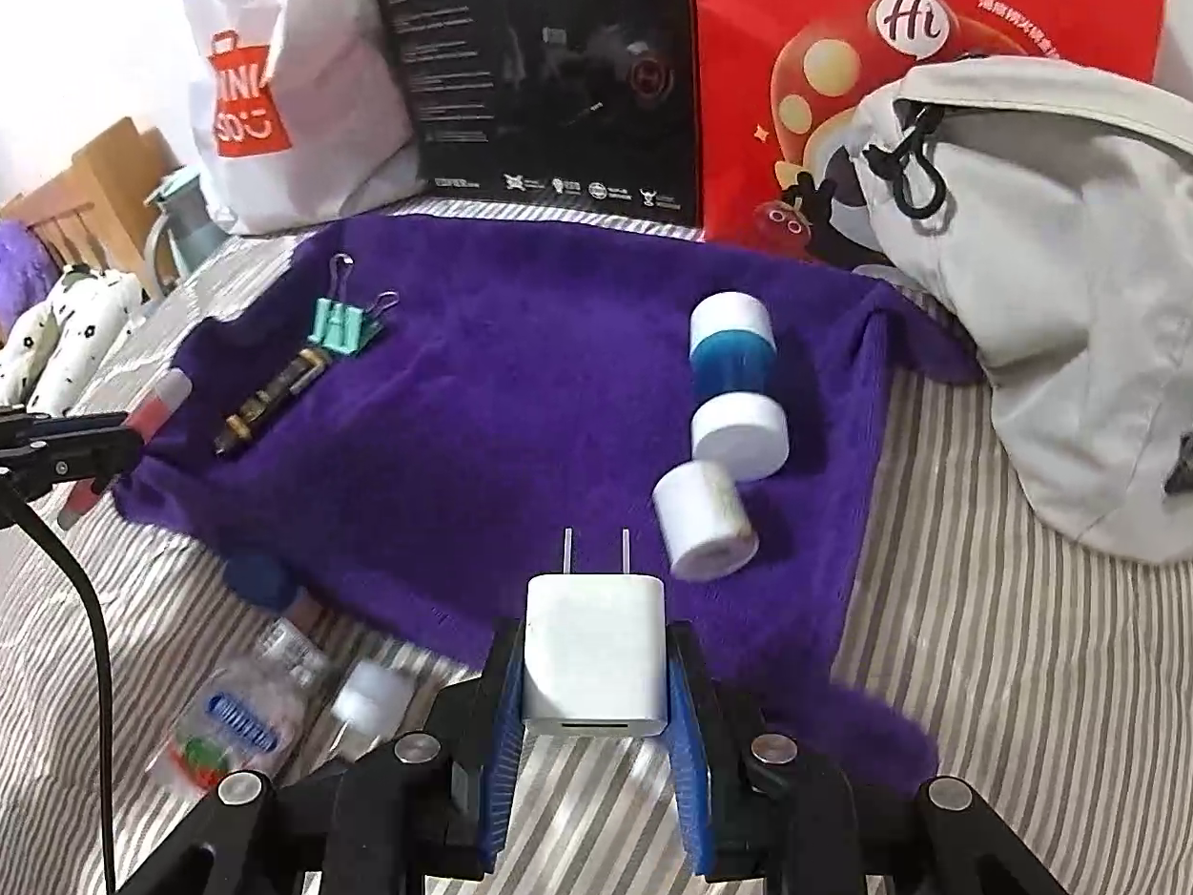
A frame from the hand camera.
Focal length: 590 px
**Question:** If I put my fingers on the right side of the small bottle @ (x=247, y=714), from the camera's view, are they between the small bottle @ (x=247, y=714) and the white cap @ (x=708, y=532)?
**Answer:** Yes.

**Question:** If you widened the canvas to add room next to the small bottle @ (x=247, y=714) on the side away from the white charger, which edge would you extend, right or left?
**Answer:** Left.

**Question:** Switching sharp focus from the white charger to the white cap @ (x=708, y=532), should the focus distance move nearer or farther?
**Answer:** Farther.

